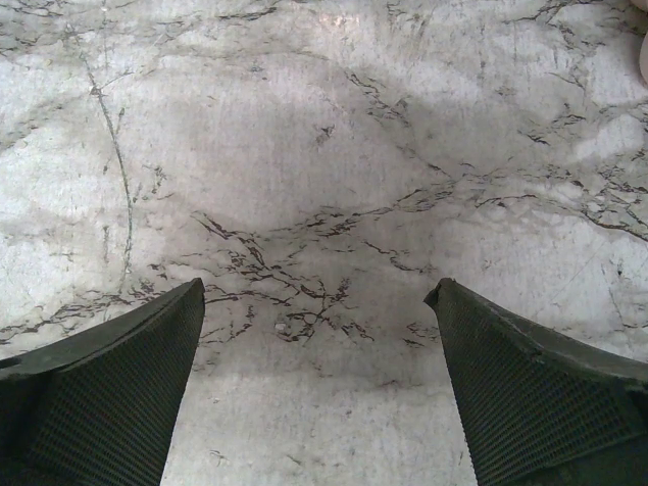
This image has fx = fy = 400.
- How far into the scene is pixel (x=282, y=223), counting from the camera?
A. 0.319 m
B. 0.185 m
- B
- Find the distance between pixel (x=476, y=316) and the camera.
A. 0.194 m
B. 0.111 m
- B
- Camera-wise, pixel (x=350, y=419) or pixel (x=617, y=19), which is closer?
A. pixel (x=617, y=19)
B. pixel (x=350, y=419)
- B
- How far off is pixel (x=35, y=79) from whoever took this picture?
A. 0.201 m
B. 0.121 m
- A
